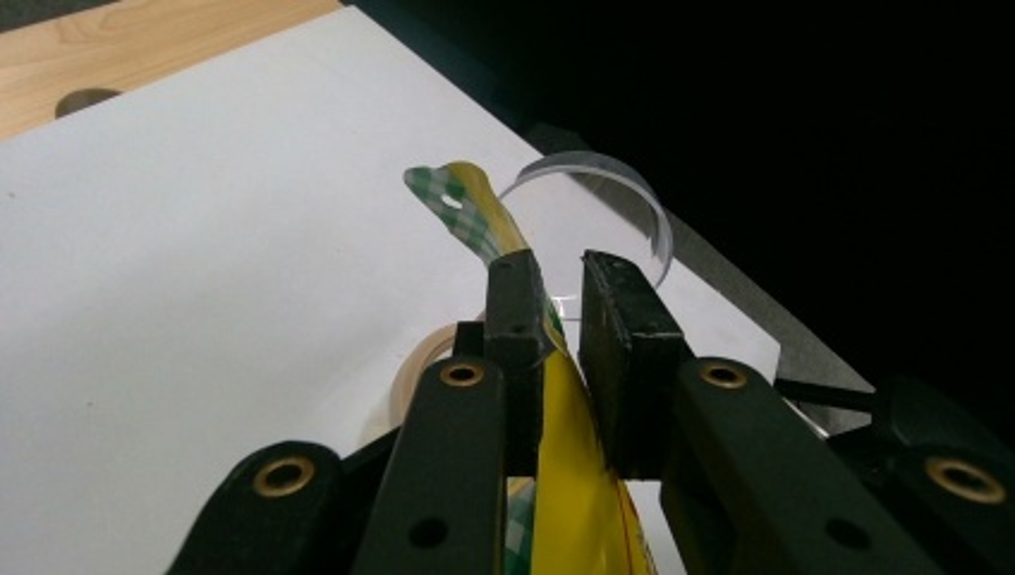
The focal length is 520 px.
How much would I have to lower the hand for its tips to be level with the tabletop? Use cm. 21.0 cm.
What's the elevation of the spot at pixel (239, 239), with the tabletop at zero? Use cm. 0.0 cm.
